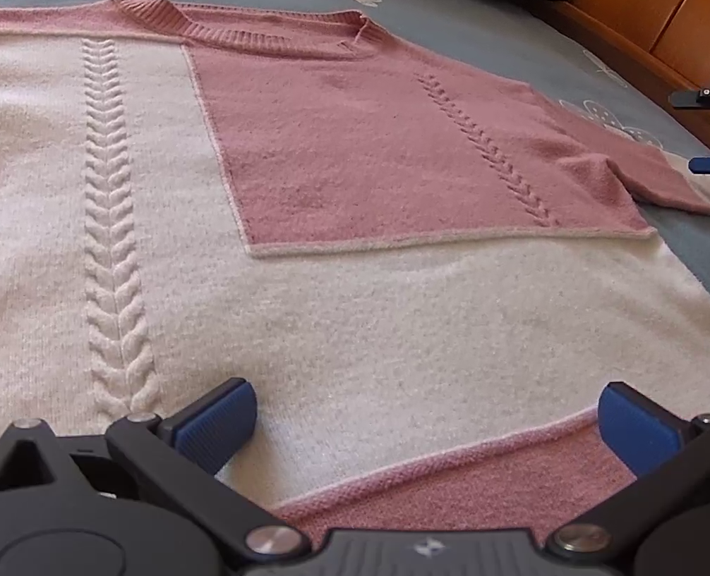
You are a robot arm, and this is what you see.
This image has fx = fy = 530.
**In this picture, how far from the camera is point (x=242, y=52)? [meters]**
0.321

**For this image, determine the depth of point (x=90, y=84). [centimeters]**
24.3

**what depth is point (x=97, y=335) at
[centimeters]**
14.8

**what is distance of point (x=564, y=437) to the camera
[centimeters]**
17.8

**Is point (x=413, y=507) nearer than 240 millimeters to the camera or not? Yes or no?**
yes

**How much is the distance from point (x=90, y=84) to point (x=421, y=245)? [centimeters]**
19.6

